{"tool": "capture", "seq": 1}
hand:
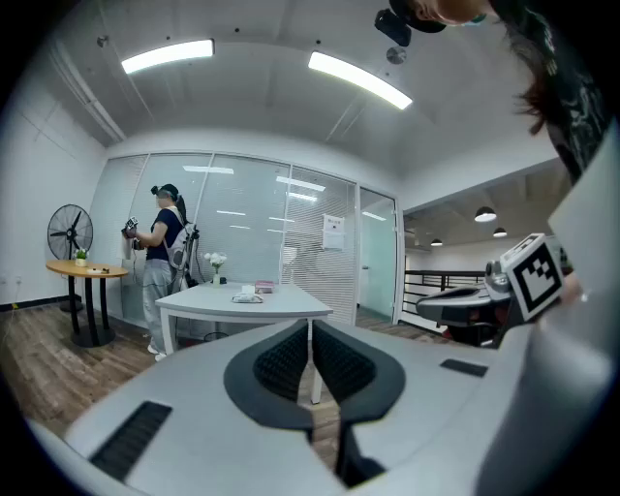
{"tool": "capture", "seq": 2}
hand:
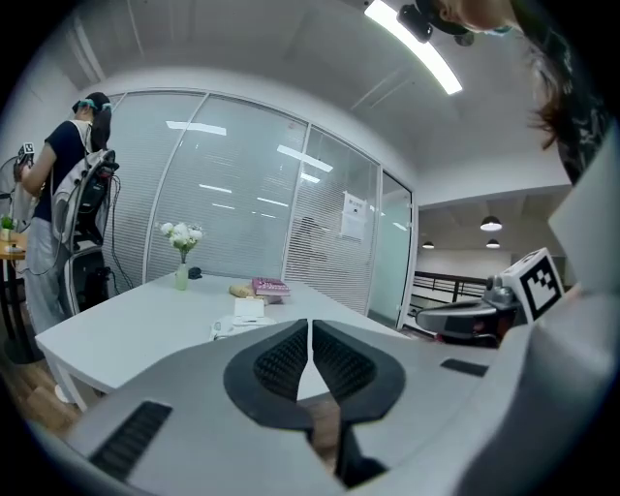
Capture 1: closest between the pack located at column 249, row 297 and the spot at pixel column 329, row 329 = spot at pixel column 329, row 329
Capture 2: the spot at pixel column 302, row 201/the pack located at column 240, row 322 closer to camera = pack located at column 240, row 322
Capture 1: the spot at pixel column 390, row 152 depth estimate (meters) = 2.8
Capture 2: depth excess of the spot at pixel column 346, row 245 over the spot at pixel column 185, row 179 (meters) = 0.6
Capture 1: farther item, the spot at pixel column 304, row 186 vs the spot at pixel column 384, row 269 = spot at pixel column 384, row 269
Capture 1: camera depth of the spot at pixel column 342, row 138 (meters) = 2.3
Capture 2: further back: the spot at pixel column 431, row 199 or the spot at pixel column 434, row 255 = spot at pixel column 434, row 255
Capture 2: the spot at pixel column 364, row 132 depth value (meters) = 1.7
